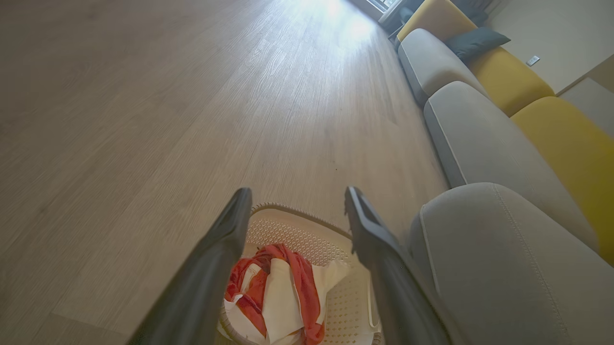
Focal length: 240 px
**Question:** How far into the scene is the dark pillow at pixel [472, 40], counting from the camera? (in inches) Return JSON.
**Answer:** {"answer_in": 86}

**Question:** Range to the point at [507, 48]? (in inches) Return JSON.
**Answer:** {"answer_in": 94}

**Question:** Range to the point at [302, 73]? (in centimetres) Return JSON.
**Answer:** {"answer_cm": 117}

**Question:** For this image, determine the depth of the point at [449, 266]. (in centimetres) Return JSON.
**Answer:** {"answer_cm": 59}

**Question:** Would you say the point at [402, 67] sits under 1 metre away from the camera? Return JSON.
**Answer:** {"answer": false}

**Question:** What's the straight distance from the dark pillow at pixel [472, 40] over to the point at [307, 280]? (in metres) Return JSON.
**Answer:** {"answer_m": 2.77}

